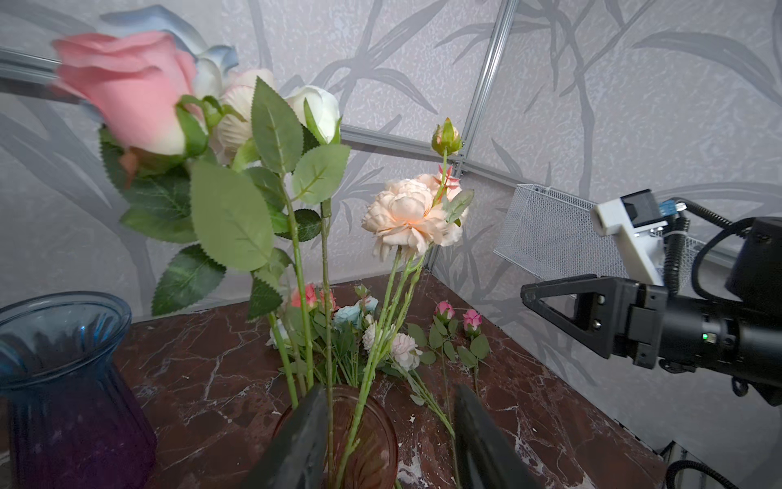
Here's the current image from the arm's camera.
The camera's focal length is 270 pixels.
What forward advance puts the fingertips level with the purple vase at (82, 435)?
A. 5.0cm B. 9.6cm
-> B
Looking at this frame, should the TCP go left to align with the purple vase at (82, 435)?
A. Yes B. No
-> A
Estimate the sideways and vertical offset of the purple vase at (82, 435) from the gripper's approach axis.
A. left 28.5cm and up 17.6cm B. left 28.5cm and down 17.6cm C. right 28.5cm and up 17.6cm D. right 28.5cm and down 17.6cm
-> B
